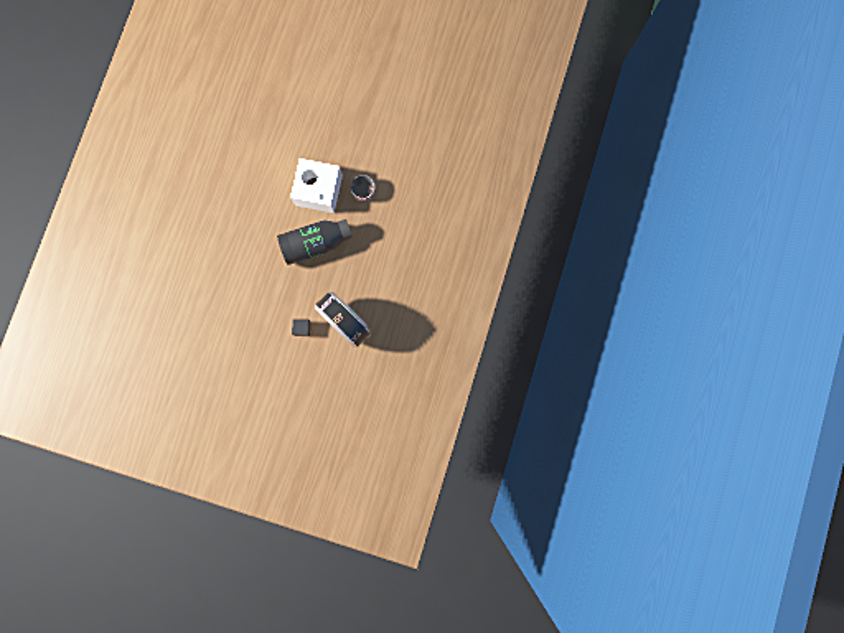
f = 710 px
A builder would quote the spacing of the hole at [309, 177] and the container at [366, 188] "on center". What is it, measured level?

7.7 centimeters

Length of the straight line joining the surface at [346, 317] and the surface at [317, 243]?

12.9 centimeters

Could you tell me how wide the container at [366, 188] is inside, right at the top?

3.4 centimeters

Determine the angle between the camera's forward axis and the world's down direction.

7 deg

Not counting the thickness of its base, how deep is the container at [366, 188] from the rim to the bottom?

1.9 centimeters

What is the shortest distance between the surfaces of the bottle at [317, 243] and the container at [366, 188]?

3.6 centimeters

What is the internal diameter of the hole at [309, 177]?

2.4 centimeters

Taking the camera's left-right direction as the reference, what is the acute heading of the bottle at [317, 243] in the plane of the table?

19 deg

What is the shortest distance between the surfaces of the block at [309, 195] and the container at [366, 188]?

1.9 centimeters

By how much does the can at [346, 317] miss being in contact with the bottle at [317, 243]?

6.2 centimeters

